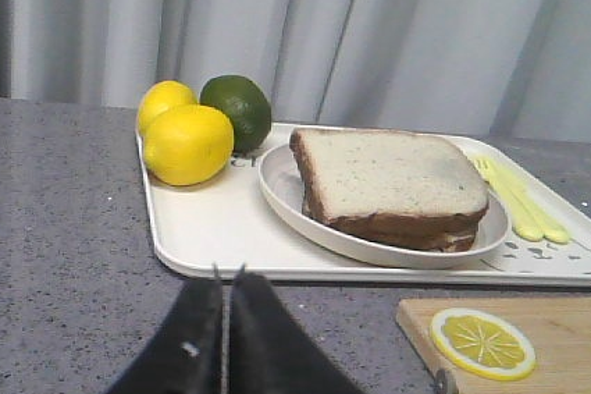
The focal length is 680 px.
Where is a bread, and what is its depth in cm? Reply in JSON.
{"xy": [384, 185], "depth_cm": 50.5}
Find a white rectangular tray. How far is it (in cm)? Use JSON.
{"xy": [214, 227], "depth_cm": 50.4}
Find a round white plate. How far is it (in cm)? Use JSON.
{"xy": [280, 174], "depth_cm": 58.7}
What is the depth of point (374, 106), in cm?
82.4
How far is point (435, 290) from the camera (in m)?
0.474
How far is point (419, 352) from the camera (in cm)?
40.2
